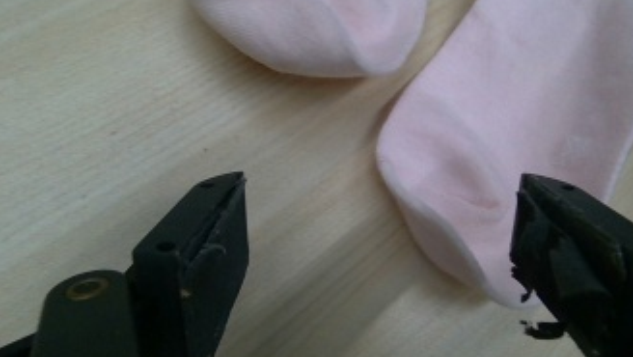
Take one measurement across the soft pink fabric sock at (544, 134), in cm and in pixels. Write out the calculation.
Physical size ≈ 7.4 cm
Edges: (438, 52), (613, 188)
Size in the image = √((613 - 438)² + (188 - 52)²) = 222 px
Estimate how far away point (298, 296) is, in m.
0.119
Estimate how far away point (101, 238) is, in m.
0.110
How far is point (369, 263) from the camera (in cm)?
12.7
